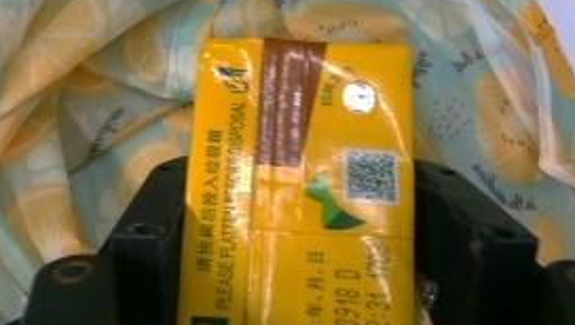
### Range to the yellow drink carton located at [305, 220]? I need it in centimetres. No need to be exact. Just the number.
7

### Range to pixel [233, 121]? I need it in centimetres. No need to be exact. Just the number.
7

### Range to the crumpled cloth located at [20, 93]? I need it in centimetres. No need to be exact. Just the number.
13

